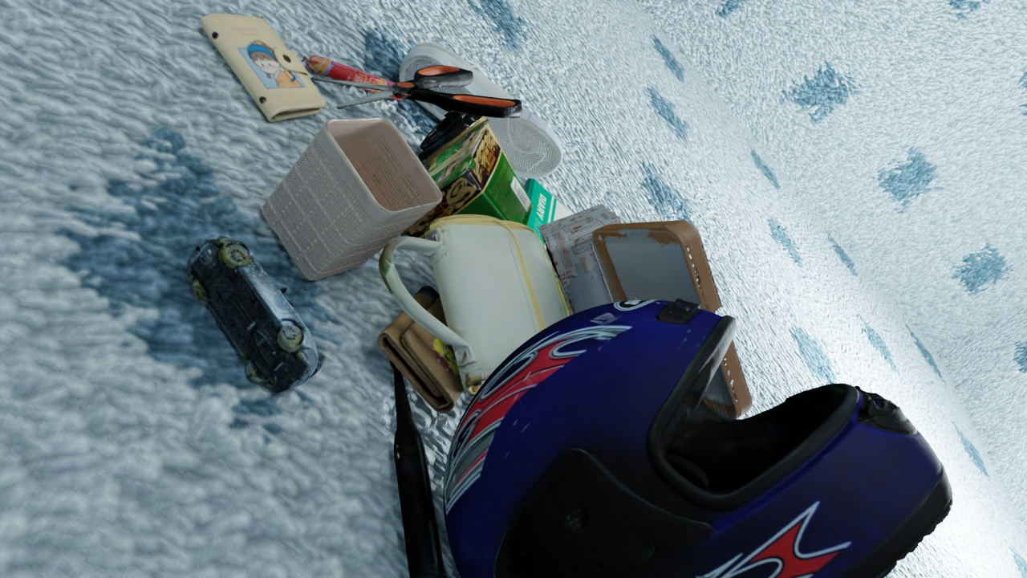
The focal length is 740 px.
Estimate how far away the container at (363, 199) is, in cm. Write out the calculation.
Edge pixels: (281, 244), (406, 142)
Real span across the line of sight ≈ 13.5 cm
Span in the image = √((406 − 281)² + (244 − 142)²) = 161 px
Distance = focal length × real span ÷ span in the image = 740 × 13.5 ÷ 161 = 62.0 cm
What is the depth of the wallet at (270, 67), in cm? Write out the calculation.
Edge pixels: (230, 14), (303, 117)
Real span across the line of sight ≈ 12.3 cm
Span in the image = √((303 − 230)² + (117 − 14)²) = 126 px
Distance = focal length × real span ÷ span in the image = 740 × 12.3 ÷ 126 = 72.2 cm
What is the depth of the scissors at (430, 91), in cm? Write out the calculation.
Edge pixels: (339, 105), (520, 115)
Real span across the line of sight ≈ 19.6 cm
Span in the image = √((520 − 339)² + (115 − 105)²) = 181 px
Distance = focal length × real span ÷ span in the image = 740 × 19.6 ÷ 181 = 80.1 cm
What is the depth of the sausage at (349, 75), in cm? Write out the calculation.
Edge pixels: (304, 58), (391, 86)
Real span across the line of sight ≈ 10.4 cm
Span in the image = √((391 − 304)² + (86 − 58)²) = 91 px
Distance = focal length × real span ÷ span in the image = 740 × 10.4 ÷ 91 = 84.6 cm
